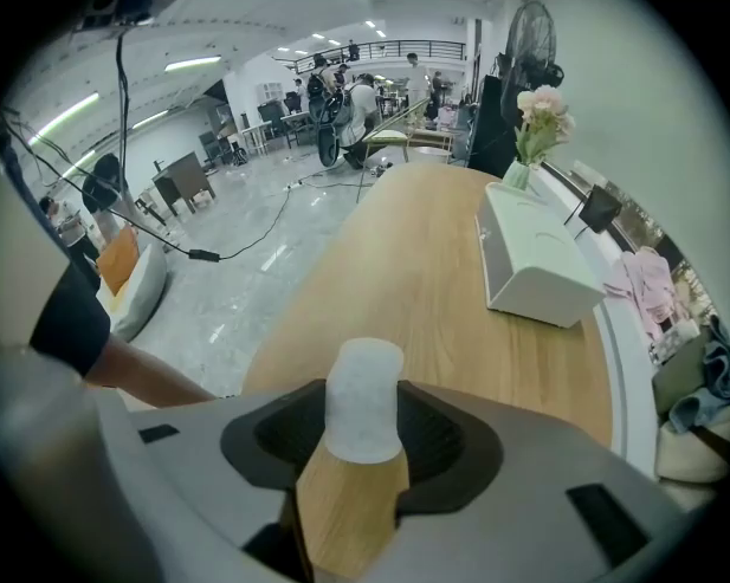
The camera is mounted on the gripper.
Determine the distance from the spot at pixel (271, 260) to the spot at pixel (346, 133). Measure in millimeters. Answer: Approximately 1621 mm.
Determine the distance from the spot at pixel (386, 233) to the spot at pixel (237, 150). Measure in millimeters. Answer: Approximately 5473 mm.
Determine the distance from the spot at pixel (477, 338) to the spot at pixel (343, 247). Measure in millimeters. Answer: Approximately 246 mm.
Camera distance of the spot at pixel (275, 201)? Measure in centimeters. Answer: Approximately 156.0 cm.
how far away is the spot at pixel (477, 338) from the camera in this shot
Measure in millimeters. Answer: Approximately 192 mm.
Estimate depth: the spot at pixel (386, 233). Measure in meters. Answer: Approximately 0.322 m.
